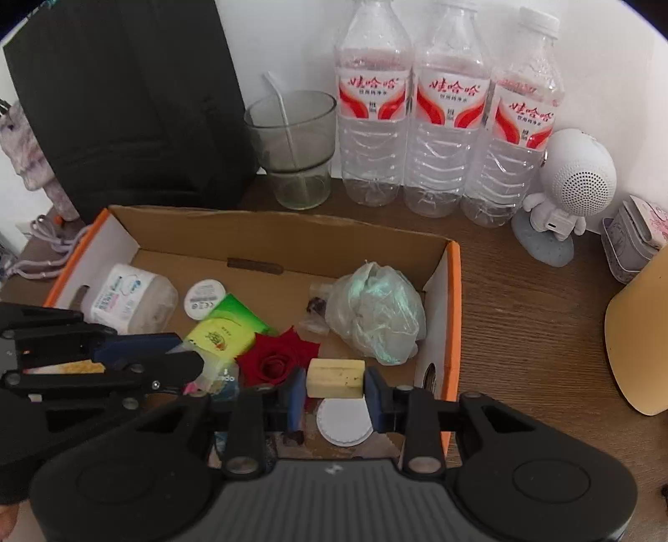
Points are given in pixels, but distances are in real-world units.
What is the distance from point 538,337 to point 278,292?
0.753ft

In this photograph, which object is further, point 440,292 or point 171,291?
point 171,291

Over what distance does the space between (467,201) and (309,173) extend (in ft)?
0.511

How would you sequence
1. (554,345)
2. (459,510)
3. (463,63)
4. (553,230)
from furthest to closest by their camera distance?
(553,230), (554,345), (463,63), (459,510)

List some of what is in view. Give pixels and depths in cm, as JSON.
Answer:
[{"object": "yellow sponge block", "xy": [335, 378], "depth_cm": 13.1}, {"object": "straw", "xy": [293, 150], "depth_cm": 24.6}, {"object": "box", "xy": [293, 237], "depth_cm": 23.1}, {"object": "black paper bag", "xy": [125, 99], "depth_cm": 16.5}, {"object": "white lid", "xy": [344, 420], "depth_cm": 19.0}, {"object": "white robot speaker", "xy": [571, 183], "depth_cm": 19.1}]

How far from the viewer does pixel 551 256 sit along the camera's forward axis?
0.260 meters

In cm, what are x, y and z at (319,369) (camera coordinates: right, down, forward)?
(-0.7, 3.1, 13.7)

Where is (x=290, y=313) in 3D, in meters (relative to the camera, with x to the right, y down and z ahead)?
(-0.036, 0.011, 0.250)

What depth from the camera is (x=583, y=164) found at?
0.176 meters

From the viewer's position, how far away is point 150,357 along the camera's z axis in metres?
0.133

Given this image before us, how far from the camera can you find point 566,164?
7.36 inches

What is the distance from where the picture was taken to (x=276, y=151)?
0.810ft

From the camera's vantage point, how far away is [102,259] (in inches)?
9.83

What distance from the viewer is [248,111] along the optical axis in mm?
246

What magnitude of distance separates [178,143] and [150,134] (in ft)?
0.096

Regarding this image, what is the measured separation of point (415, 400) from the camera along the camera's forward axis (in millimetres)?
87

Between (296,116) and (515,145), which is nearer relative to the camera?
(515,145)

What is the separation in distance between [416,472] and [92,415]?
10.7 cm
